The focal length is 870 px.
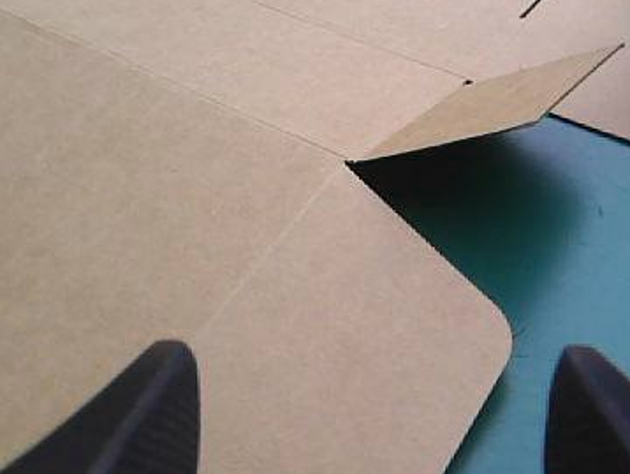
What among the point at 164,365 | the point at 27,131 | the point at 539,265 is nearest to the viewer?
the point at 164,365

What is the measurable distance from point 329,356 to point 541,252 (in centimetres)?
9.6

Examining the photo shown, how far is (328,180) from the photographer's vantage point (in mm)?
381

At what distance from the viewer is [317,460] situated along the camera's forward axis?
29.2cm

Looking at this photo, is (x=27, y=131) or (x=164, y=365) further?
(x=27, y=131)

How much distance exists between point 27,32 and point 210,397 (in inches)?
10.30

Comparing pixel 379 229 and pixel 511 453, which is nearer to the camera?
pixel 511 453

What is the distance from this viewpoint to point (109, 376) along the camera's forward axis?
1.061 feet

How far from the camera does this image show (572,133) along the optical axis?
15.36 inches

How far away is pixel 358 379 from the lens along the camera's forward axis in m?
0.31

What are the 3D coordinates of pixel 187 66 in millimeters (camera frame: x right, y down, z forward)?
(-65, -88, 445)

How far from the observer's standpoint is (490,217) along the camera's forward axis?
0.36 m

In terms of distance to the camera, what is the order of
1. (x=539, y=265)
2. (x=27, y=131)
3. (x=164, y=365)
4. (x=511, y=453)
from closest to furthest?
(x=164, y=365), (x=511, y=453), (x=539, y=265), (x=27, y=131)

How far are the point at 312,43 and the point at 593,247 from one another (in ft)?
0.62

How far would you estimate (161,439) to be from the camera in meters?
0.10

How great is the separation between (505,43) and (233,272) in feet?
0.64

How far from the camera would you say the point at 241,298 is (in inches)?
13.45

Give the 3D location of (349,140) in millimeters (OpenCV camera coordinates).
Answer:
(16, -45, 398)

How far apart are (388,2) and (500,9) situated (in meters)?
0.06

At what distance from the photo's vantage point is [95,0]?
49.2 centimetres

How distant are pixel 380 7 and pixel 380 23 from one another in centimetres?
1.5

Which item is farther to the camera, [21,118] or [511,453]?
[21,118]

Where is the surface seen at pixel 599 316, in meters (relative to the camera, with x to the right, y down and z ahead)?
(0.106, 0.029, 0.322)
